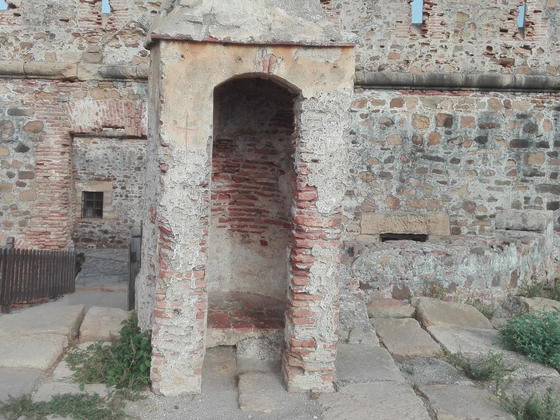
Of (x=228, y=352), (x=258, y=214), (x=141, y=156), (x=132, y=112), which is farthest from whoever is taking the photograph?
(x=141, y=156)

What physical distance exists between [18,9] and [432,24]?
23.0ft

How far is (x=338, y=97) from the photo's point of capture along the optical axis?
393 centimetres

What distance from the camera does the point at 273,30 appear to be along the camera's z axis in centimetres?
381

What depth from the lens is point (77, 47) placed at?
27.1 ft

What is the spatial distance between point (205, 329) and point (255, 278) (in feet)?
4.85

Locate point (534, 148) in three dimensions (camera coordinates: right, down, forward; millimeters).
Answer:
(4234, -1023, 8582)

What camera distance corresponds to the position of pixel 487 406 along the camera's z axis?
3.95 metres

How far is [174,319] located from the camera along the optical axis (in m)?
3.90

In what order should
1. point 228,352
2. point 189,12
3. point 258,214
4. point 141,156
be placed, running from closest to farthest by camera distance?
point 189,12 < point 228,352 < point 258,214 < point 141,156

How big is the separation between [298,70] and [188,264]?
5.61 ft

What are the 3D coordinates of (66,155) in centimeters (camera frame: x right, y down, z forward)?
(-344, -87, 802)

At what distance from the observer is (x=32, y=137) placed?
7.85 metres

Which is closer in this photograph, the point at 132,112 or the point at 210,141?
the point at 210,141

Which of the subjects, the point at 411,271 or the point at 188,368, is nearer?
the point at 188,368

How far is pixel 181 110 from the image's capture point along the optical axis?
3.74 metres

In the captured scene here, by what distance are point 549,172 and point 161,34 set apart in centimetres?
738

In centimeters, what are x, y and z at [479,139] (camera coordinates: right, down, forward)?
(332, -118, 856)

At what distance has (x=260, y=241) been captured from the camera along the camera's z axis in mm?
5569

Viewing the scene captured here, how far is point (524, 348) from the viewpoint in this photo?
488 cm

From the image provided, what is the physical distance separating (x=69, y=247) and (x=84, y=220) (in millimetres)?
8091

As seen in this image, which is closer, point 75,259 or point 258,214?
point 258,214

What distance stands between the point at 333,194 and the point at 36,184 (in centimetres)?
582
